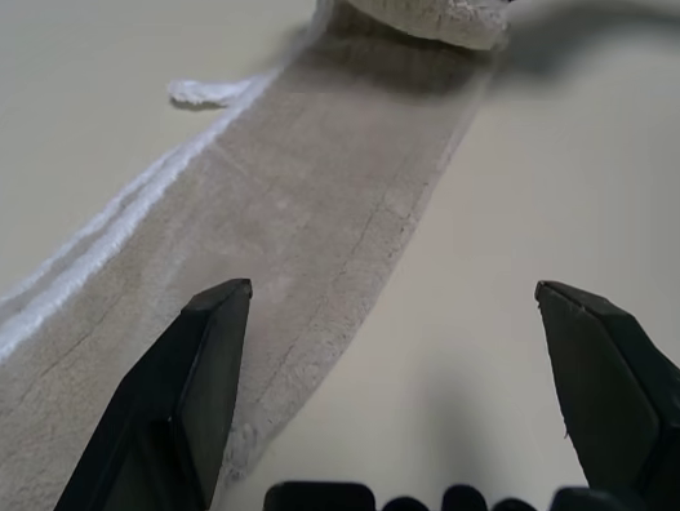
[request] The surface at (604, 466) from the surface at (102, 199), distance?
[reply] 23.0 cm
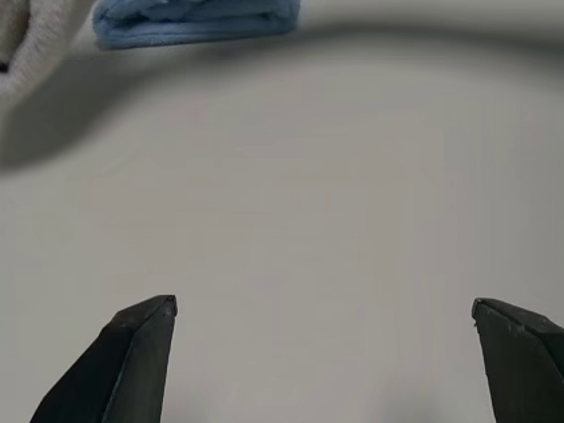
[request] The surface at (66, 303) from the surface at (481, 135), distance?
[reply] 22.4 cm
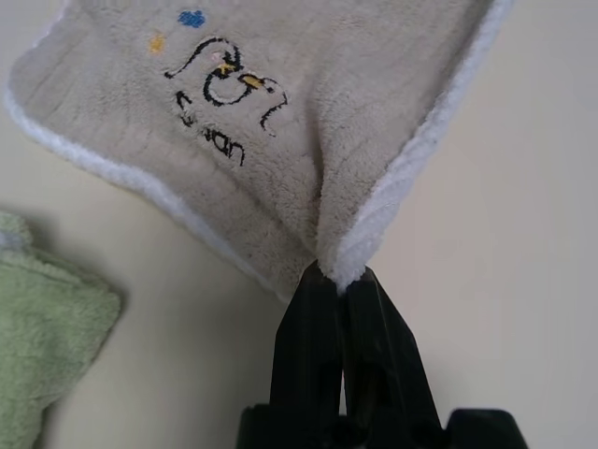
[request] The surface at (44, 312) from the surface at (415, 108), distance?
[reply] 16.4 cm
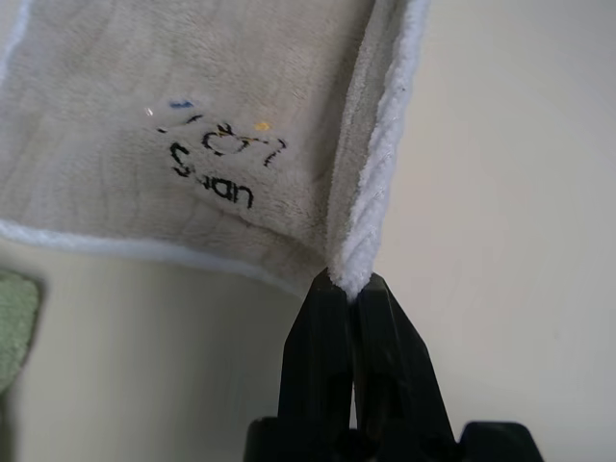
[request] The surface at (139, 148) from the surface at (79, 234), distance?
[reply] 4.8 cm
